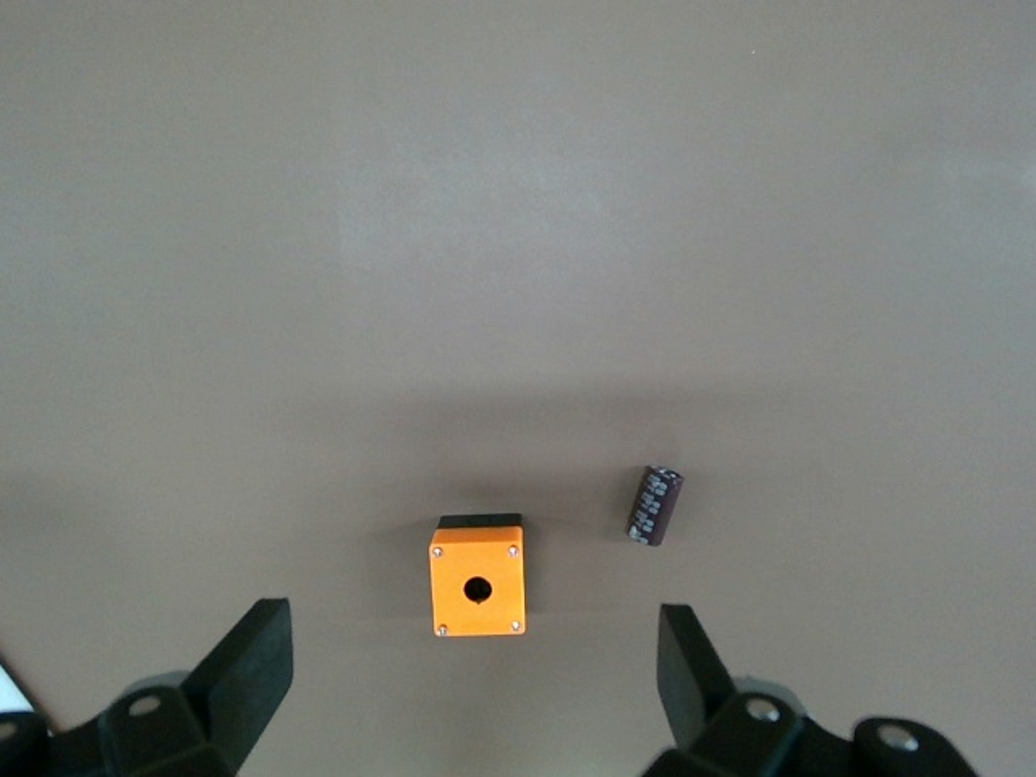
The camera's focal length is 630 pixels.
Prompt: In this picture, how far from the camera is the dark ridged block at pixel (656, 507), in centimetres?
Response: 51.1 centimetres

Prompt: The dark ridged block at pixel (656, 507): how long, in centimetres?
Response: 6.5 centimetres

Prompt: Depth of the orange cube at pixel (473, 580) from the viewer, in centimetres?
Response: 49.4 centimetres

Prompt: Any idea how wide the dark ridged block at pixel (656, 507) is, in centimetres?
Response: 3.1 centimetres

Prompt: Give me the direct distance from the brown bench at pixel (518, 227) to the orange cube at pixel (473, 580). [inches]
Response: 11.1 inches

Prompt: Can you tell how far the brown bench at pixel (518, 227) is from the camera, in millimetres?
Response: 500 millimetres

